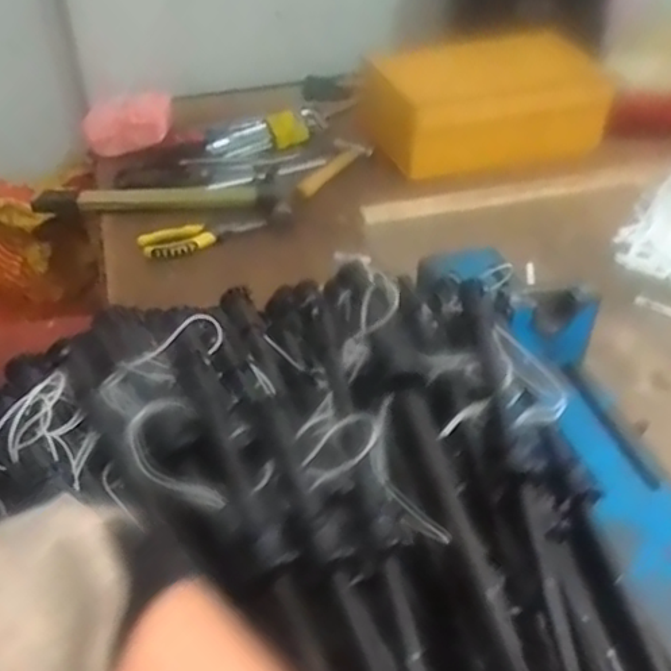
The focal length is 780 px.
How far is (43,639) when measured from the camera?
0.695 ft

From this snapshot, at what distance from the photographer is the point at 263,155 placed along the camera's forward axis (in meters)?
1.135

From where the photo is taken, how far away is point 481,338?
52.3cm

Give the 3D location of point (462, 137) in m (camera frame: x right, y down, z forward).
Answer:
(0.157, -0.244, 1.021)

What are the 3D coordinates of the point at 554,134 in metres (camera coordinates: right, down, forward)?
(0.279, -0.254, 1.057)

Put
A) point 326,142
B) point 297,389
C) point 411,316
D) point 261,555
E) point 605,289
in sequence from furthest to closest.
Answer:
point 326,142, point 605,289, point 411,316, point 297,389, point 261,555

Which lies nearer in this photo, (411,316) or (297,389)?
(297,389)

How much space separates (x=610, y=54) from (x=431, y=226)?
42.1cm

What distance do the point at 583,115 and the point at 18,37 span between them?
758 mm

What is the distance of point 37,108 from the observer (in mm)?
1200

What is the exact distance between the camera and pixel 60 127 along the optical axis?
1.267 meters

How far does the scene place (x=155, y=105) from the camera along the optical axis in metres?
1.104

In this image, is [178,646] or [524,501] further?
[524,501]

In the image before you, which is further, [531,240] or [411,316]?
[531,240]

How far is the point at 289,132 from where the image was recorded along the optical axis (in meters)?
1.148

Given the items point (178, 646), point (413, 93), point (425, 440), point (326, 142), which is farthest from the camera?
point (326, 142)

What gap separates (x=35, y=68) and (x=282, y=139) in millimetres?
370

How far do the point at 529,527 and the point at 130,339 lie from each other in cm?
24.7

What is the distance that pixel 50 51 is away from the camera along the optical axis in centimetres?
114.6

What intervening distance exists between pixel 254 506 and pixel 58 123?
1055 mm

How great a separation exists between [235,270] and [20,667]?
2.391 ft

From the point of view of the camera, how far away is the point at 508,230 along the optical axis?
3.101 feet

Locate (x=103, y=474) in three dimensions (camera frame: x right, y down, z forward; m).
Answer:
(-0.123, 0.074, 0.404)
